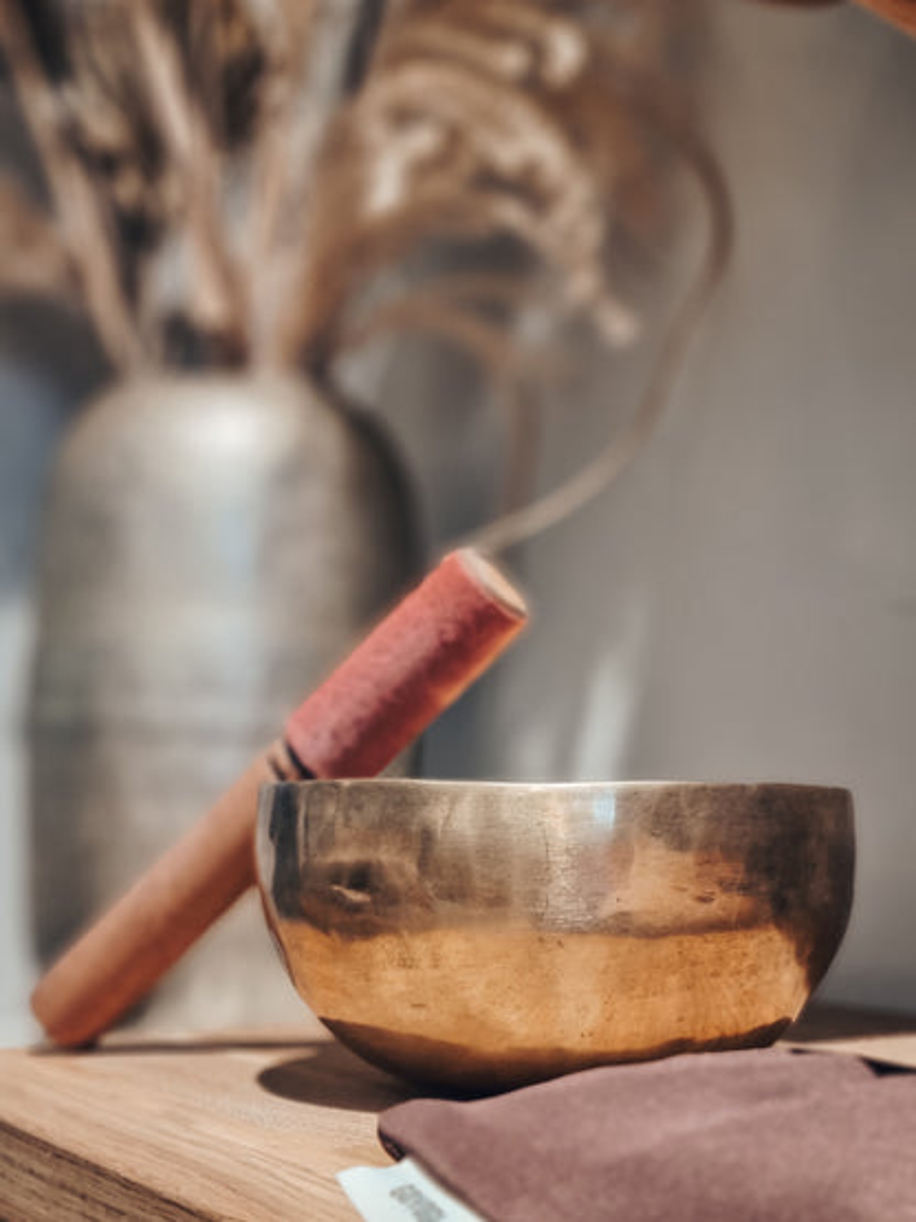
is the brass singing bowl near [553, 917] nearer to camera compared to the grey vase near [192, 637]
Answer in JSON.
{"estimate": true}

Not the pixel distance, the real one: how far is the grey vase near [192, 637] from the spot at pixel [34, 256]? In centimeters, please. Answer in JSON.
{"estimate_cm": 22.5}

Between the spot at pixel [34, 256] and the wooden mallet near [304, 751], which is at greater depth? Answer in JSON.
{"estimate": "spot at pixel [34, 256]"}

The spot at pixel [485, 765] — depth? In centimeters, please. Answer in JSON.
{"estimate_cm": 94.2}

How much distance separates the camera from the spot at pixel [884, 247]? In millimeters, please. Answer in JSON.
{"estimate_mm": 785}

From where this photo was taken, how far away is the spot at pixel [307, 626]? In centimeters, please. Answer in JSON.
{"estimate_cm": 82.9}

